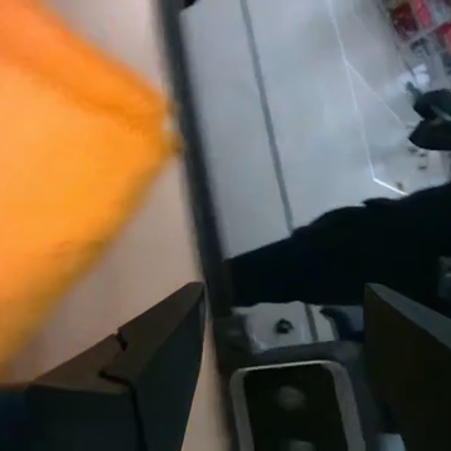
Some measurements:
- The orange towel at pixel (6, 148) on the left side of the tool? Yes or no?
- yes
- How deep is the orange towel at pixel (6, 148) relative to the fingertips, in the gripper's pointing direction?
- Around 2.0 cm forward.
